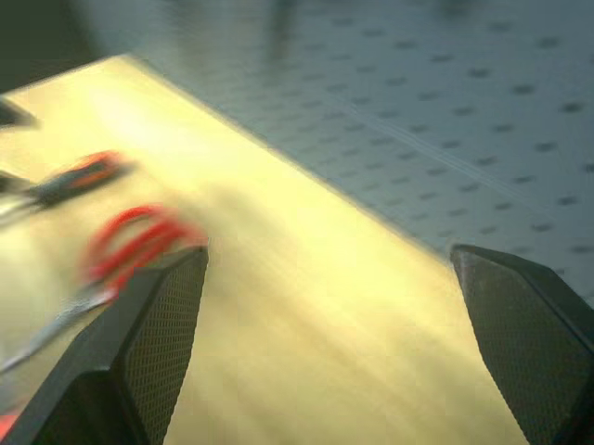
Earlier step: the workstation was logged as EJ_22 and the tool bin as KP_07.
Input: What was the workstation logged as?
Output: EJ_22
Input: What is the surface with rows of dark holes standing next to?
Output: It is standing next to the pale yellow tabletop.
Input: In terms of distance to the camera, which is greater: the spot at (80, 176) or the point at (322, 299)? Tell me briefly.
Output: Farther: the spot at (80, 176)
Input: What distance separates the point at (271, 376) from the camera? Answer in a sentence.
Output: The camera is 247 millimetres from the point at (271, 376).
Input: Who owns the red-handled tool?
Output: The photo can't show who owns it, so I can't tell.
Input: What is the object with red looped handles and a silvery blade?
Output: It looks like a pair of scissors.
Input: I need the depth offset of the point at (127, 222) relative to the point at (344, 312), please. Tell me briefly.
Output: Roughly 44 millimetres farther from the camera.
